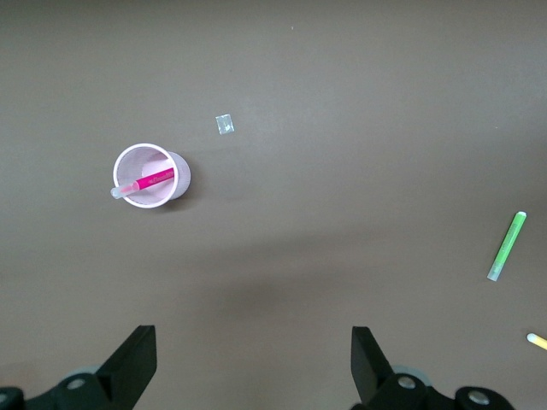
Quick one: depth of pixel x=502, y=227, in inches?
23.1 inches.
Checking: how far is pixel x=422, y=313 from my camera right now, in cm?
60.0 centimeters from the camera.
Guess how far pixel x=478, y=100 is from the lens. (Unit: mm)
That's 557 millimeters.
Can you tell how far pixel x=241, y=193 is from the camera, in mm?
It's roughly 563 millimeters from the lens.
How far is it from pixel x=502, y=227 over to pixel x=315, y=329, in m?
My estimate is 0.379 meters.
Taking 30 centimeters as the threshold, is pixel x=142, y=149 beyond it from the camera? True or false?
true
